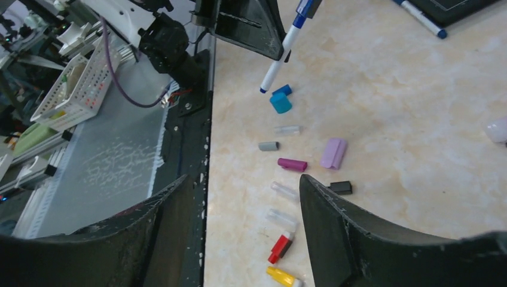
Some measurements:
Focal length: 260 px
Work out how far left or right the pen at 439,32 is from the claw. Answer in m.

0.251 meters to the right

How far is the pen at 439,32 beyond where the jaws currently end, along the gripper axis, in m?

0.252 meters

